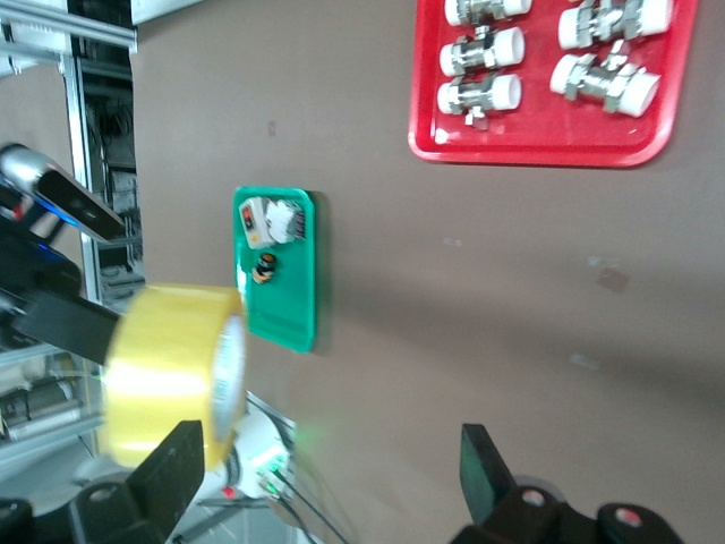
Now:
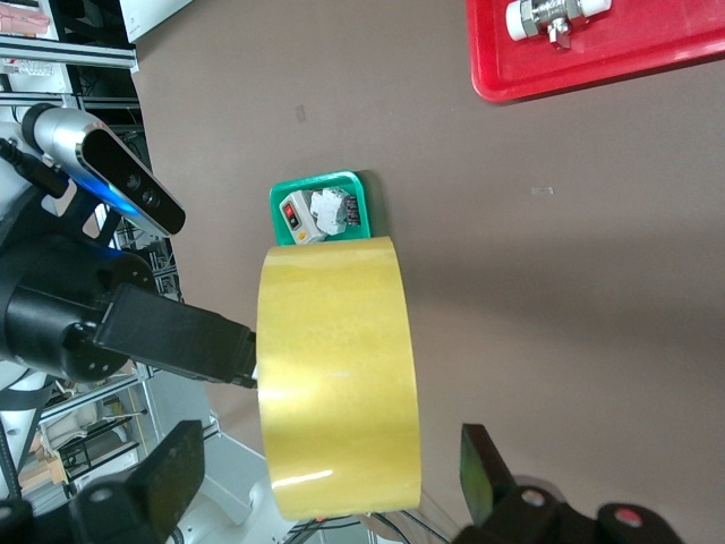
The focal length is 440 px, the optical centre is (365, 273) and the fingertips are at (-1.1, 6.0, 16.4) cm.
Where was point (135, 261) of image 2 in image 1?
[67, 264]
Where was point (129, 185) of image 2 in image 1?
[73, 206]
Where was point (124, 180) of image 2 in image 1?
[68, 203]
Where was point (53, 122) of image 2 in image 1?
[18, 161]
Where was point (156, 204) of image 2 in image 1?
[96, 219]
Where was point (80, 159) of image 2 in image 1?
[34, 189]
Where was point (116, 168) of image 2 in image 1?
[62, 195]
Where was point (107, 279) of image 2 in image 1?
[39, 278]
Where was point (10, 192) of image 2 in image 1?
out of view
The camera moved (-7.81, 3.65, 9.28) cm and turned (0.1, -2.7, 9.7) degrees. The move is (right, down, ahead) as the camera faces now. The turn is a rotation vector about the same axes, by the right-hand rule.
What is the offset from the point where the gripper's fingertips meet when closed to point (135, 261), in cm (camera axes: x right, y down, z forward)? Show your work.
In image 1: (67, 264)
Lens distortion: small
Corrected for the turn = (67, 264) rotated by (-0.1, 2.7, -9.7) degrees = (99, 312)
Shift in y = 312 - 261 = 51 px
Pixels from centre = 312 - 273 = 39 px
Depth = (focal length · move down - pixels from centre · move ahead) / shift = (440 · 3.65 - 39 · 9.28) / 51 = (1606 - 361.92) / 51 = 1244.08 / 51 = 24.4 cm
Right of the camera = (x - centre x) · depth / focal length = (135 - 365) · 24.4 / 440 = -12.8 cm
Down from the camera = (y - centre y) · depth / focal length = (261 - 273) · 24.4 / 440 = -0.7 cm
Offset = (right, down, depth) - fingertips = (-12.8, -0.7, 24.4) - (-1.1, 6.0, 16.4) = (-11.7, -6.7, 8.0) cm
If I closed now, would that point be between the fingertips? no
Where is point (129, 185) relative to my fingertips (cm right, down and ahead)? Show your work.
In image 1: (73, 206)
Lens distortion: small
Corrected for the turn = (73, 206) rotated by (-0.1, 2.7, -9.7) degrees = (95, 256)
Shift in y = 256 - 185 = 71 px
Pixels from centre = 256 - 273 = -17 px
Depth = (focal length · move down - pixels from centre · move ahead) / shift = (440 · 3.65 - (-17) · 9.28) / 71 = (1606 - (-157.76)) / 71 = 1763.76 / 71 = 24.8 cm
Right of the camera ≈ -13.4 cm
Down from the camera ≈ -5.1 cm
Offset = (right, down, depth) - fingertips = (-13.4, -5.1, 24.8) - (-1.1, 6.0, 16.4) = (-12.3, -11.1, 8.4) cm
If I closed now, would that point be between the fingertips? no
